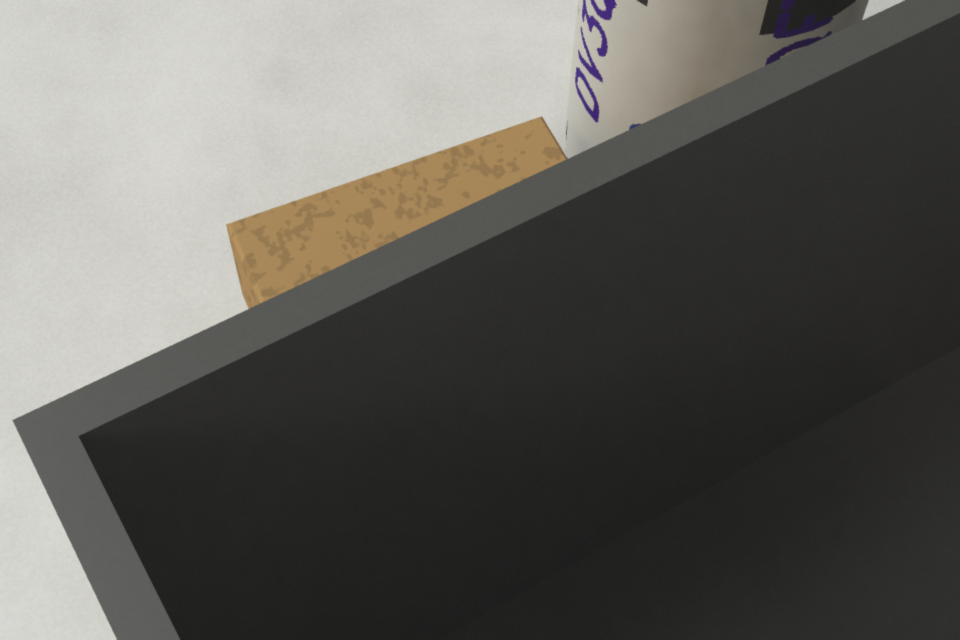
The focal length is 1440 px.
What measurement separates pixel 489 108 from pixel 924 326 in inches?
4.27

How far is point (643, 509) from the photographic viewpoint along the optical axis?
0.258 meters

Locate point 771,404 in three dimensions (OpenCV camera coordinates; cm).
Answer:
(5.1, 1.5, 25.1)

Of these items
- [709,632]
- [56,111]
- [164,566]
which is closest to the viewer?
[164,566]

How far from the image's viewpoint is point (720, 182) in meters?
0.174

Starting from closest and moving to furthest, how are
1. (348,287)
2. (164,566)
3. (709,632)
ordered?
(348,287) → (164,566) → (709,632)

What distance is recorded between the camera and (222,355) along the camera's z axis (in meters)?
0.147

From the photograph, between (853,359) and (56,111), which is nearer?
(853,359)

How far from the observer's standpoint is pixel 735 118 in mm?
164

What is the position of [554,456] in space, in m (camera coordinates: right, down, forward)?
(0.011, 0.020, 0.215)

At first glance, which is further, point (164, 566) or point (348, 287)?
point (164, 566)

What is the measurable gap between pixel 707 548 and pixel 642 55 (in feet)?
0.294

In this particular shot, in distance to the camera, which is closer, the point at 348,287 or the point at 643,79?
the point at 348,287

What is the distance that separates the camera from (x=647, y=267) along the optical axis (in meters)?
0.182

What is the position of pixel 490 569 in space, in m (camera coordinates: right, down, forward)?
(0.002, 0.041, 0.238)

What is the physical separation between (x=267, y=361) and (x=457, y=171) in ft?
0.436

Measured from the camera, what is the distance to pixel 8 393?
0.921 ft

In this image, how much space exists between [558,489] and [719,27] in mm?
83

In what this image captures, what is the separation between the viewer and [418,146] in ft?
1.030

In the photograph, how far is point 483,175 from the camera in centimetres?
27.7

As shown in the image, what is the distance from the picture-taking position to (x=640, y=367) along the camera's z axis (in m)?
0.206

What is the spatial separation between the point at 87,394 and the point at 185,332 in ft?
0.477

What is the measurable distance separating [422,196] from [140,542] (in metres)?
0.122
